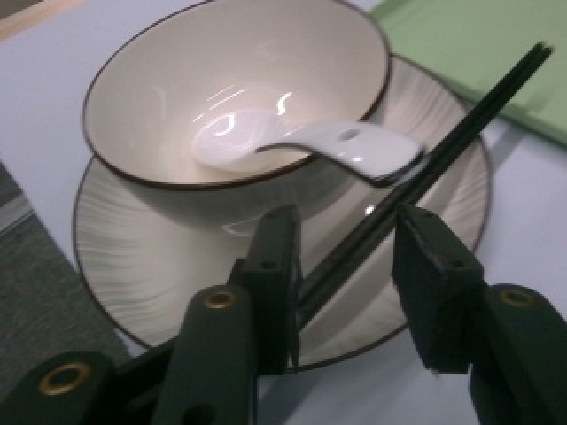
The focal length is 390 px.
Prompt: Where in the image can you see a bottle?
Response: I don't see any bottle in this image.

